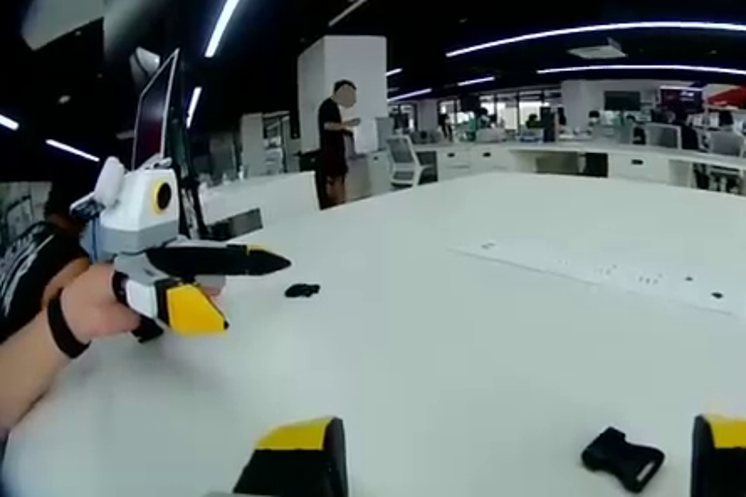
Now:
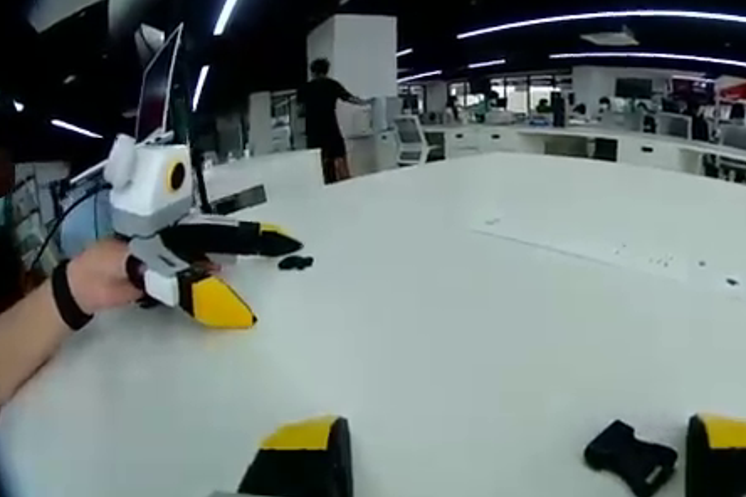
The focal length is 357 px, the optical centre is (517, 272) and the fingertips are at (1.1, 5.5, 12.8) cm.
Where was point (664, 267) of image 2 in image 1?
[653, 285]
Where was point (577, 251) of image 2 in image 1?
[570, 271]
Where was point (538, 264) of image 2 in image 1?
[528, 284]
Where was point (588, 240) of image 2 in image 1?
[581, 260]
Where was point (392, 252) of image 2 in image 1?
[393, 278]
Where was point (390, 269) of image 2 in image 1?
[392, 295]
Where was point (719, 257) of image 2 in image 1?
[707, 271]
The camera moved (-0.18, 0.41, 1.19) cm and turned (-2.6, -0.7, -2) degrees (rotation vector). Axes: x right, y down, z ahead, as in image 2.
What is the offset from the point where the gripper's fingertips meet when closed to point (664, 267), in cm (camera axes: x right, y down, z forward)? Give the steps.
Same point in image 1: (653, 285)
Lens distortion: small
With the camera's turn undone = (653, 285) rotated by (2.6, 0.7, 2) degrees = (658, 274)
Shift in y = 274 − 267 = 7 px, too small to triangulate
Depth ≈ 26.1 cm
Right of the camera ≈ 11.5 cm
Down from the camera ≈ -0.4 cm
From the fingertips = (right, down, depth) − fingertips = (11.5, -0.4, 26.1) − (1.1, 5.5, 12.8) = (10.4, -5.9, 13.3) cm
Is that point where the fingertips would close? no
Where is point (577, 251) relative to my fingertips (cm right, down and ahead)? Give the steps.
Same point in image 1: (570, 271)
Lens distortion: small
With the camera's turn undone = (570, 271) rotated by (2.6, 0.7, 2) degrees = (575, 257)
Shift in y = 257 − 251 = 6 px, too small to triangulate
Depth ≈ 29.2 cm
Right of the camera = (x − centre x) × depth ÷ focal length = (577 − 517) × 29.2 ÷ 357 = 4.9 cm
Down from the camera = (y − centre y) × depth ÷ focal length = (251 − 272) × 29.2 ÷ 357 = -1.7 cm
From the fingertips = (right, down, depth) − fingertips = (4.9, -1.7, 29.2) − (1.1, 5.5, 12.8) = (3.8, -7.2, 16.4) cm
Is that point where the fingertips would close? no
